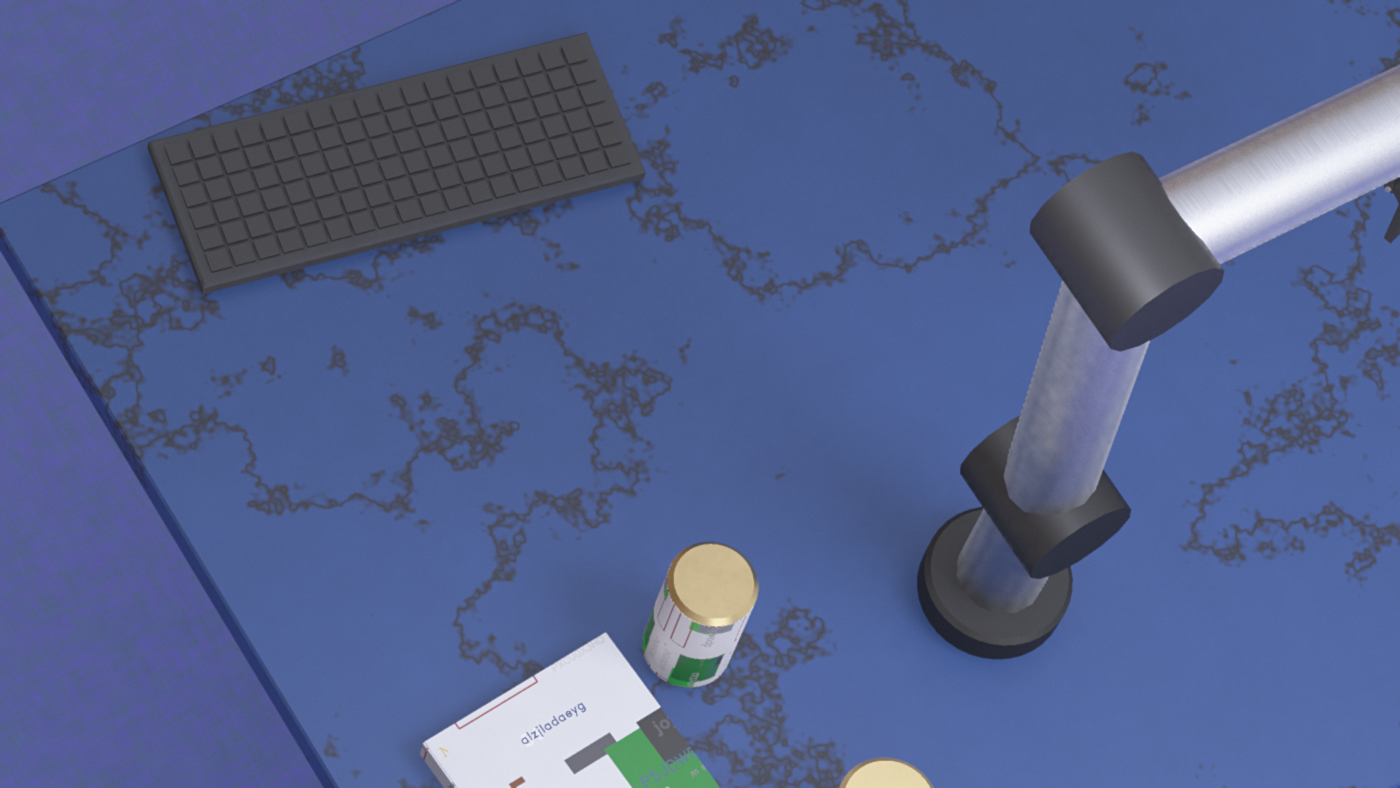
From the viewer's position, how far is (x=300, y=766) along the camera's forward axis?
4.072 m

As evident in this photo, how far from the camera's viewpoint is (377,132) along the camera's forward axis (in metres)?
3.541

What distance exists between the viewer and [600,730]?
3348 mm

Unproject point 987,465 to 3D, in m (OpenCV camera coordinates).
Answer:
(0.204, 0.051, 3.294)

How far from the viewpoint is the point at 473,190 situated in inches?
139.09

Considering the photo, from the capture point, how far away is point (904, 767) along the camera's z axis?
3.279 metres

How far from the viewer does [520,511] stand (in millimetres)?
3439

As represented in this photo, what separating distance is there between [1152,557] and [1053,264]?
2.042 feet

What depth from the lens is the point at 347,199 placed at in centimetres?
351.1

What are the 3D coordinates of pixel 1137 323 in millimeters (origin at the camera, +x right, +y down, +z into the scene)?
(274, -44, 2905)

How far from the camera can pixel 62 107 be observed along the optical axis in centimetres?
432.3

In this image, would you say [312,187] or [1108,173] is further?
[312,187]

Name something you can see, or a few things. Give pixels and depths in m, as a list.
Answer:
- keyboard (394, 162): 3.532 m

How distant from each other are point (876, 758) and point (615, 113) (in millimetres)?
595

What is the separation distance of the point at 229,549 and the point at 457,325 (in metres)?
0.256

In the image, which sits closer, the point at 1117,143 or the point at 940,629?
the point at 940,629

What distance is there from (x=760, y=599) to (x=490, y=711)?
0.232m

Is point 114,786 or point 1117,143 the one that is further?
point 114,786
